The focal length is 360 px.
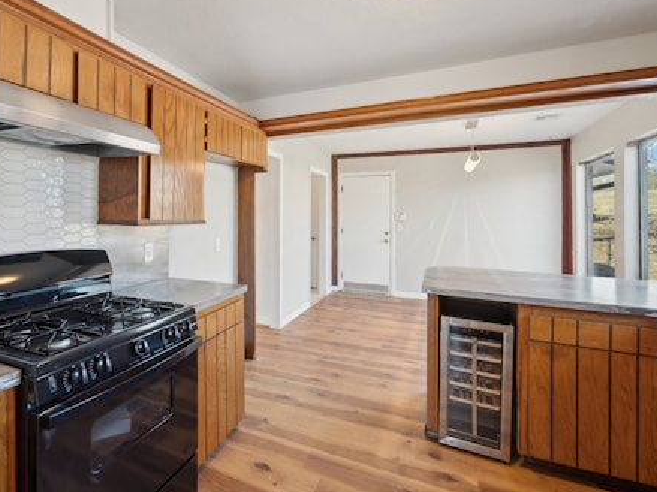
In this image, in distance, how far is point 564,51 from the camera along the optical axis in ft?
8.55

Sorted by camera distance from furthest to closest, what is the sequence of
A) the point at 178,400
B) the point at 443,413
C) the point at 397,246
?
the point at 397,246
the point at 443,413
the point at 178,400

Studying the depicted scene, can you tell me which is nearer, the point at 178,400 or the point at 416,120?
the point at 178,400

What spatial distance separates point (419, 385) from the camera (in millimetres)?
3072

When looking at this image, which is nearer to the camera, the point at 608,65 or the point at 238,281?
the point at 608,65

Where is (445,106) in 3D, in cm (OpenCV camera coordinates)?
(81, -103, 279)

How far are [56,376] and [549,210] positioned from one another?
624cm

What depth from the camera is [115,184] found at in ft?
5.91

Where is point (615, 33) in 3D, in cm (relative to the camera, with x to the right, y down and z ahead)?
(169, -129, 246)

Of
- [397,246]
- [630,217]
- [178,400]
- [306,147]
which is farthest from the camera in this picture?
[397,246]

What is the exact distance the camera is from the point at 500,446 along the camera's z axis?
223 cm

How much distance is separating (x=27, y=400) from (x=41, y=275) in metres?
0.77

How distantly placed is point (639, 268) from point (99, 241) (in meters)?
4.63

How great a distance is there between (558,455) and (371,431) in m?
0.95

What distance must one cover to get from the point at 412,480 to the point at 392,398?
2.77 feet

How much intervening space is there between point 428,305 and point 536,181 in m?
4.30

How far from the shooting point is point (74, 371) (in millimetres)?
1030

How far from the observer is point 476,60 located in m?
2.72

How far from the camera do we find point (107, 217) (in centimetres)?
182

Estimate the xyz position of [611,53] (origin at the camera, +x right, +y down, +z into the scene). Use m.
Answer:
(1.72, -1.22, 2.54)

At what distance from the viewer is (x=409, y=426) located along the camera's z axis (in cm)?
247

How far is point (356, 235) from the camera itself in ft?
21.1

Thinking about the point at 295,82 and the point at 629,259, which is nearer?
the point at 295,82
